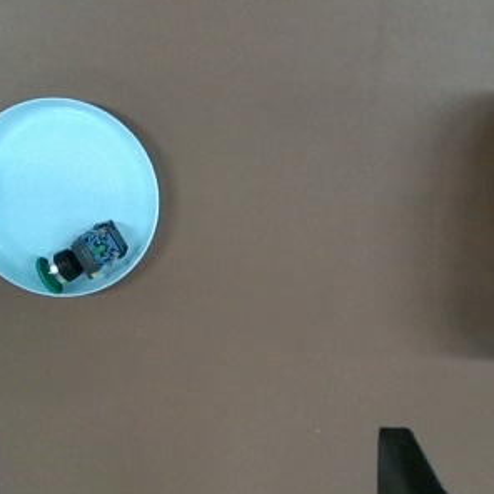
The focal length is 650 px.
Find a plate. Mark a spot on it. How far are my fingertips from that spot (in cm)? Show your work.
Where the fingertips would meet: at (191, 443), depth ≈ 16.4 cm
Plate: at (50, 184), depth ≈ 60.3 cm
Ahead = object depth - fingertip depth = 60.3 - 16.4 = 43.9 cm
Right of the fingertips ≈ -15.9 cm
Down from the fingertips ≈ -7.6 cm
Straight-line distance = √(ahead² + right² + down²) = √(43.9² + (-15.9)² + (-7.6)²) = 47.3 cm
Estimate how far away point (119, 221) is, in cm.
60.7
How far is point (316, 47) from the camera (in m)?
0.579
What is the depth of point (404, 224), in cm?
60.5
